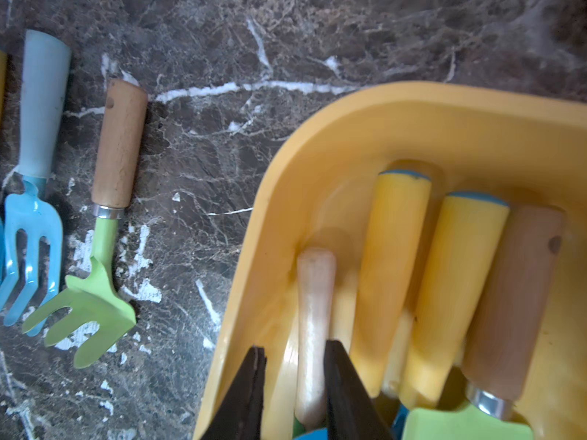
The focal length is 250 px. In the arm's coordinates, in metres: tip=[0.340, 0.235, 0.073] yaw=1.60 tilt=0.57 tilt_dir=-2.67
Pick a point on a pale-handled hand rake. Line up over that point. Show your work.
Pale-handled hand rake: at (315, 297)
Going straight down, the gripper lands at: (317, 325)
Gap right in the image ≈ -0.001 m
Gap up in the image ≈ 0.014 m
Image right, in the arm's axes = (cos(yaw), sin(yaw)) = (cos(1.60), sin(1.60)) = (-0.029, 1.000)
Image up, in the arm's axes = (-sin(yaw), cos(yaw)) = (-1.000, -0.029)
Move = gap right * image right + gap up * image up = -0.001 * (-0.029, 1.000) + 0.014 * (-1.000, -0.029) = (-0.014, -0.001) m
New position = tip + move = (0.340, 0.235) + (-0.014, -0.001) = (0.326, 0.234) m
Distance to move = sqrt((-0.014)^2 + (-0.001)^2) = 0.014 m
Already lined up (within 0.02 m)? 0.014 < 0.02, so yes
